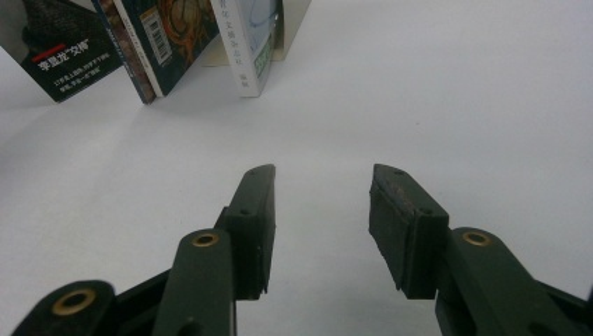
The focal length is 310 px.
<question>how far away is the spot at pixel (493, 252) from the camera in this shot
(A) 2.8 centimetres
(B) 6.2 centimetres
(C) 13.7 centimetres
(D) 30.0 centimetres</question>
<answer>B</answer>
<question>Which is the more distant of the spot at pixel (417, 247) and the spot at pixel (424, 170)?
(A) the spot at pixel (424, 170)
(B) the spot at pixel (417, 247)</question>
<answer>A</answer>
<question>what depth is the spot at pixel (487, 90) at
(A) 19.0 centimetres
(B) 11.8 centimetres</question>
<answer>A</answer>
